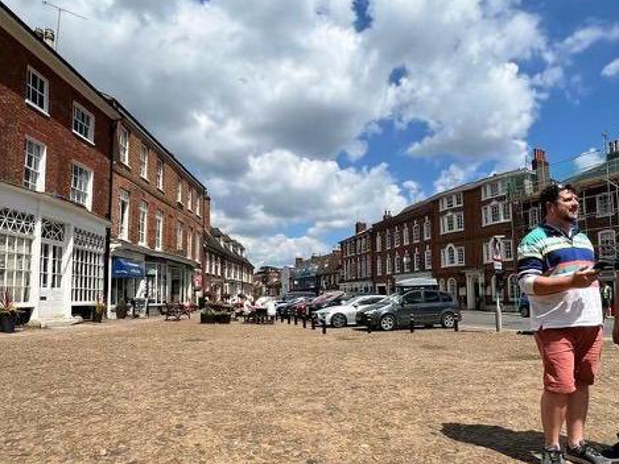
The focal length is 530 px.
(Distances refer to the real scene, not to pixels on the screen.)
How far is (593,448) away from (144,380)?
210 inches

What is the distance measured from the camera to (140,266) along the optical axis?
2639cm

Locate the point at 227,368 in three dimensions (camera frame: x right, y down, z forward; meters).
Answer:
(-1.26, 2.11, 8.22)

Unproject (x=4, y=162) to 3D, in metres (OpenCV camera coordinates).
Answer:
(-9.13, -2.07, 15.88)

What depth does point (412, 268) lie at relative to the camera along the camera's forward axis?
54.4 metres

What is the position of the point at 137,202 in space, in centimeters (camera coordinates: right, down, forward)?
(-878, -152, 2722)

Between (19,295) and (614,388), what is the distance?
1552 cm

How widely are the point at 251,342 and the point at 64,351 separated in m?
4.45

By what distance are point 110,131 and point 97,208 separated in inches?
159

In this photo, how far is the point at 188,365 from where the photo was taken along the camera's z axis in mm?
8468

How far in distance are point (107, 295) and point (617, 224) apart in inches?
1117

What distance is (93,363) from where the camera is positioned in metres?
8.62

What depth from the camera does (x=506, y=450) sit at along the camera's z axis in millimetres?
4003

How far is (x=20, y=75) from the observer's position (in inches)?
661

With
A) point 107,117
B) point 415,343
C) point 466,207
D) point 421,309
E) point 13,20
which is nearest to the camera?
point 415,343

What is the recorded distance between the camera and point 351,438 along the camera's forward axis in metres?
4.32

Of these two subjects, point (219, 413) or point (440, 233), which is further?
point (440, 233)

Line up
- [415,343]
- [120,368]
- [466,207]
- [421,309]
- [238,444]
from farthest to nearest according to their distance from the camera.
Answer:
[466,207] > [421,309] > [415,343] > [120,368] > [238,444]

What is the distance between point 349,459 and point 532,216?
129 ft

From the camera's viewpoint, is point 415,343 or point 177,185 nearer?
point 415,343

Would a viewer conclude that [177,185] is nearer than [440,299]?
No

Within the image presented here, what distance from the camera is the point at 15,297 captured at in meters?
15.7

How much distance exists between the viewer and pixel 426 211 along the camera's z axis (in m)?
51.8
